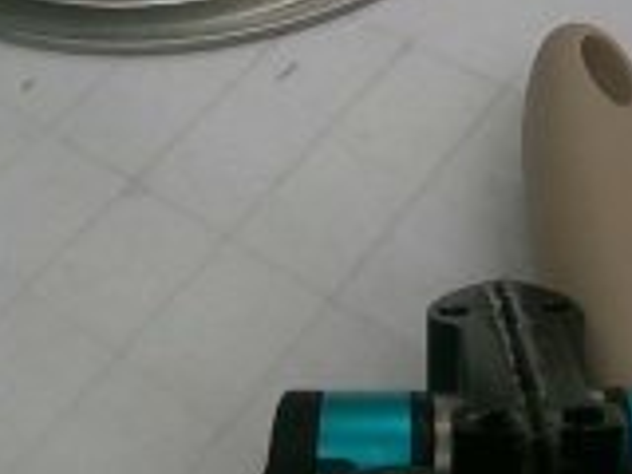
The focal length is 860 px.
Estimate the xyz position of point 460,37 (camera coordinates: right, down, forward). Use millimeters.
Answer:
(25, -34, 148)

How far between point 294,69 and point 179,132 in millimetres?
22

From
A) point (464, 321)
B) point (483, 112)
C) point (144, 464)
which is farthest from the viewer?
point (483, 112)

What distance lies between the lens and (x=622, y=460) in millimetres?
69

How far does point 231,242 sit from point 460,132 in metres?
0.040

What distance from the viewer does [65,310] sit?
127 mm

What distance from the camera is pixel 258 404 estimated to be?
0.376ft

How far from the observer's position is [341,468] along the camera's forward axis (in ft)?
0.250

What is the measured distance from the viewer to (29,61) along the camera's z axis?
0.158 m

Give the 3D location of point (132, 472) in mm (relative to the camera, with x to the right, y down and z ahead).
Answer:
(-24, 31, 112)

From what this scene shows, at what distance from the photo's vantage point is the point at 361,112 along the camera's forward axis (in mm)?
142

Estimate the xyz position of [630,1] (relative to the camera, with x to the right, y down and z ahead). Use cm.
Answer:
(5.5, -4.1, 14.8)

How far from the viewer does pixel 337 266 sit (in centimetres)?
12.5

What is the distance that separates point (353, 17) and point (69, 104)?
50 millimetres

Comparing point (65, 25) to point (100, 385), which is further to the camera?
point (65, 25)

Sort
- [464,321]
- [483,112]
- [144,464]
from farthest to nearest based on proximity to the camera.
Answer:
[483,112] → [144,464] → [464,321]

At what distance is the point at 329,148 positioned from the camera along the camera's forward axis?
138 millimetres

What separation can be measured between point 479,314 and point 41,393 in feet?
0.214

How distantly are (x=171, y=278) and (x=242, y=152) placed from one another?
2.5cm

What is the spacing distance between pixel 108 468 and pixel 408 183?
0.195ft

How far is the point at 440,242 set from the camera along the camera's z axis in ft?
0.411

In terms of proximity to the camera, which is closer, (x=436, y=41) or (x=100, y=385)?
(x=100, y=385)
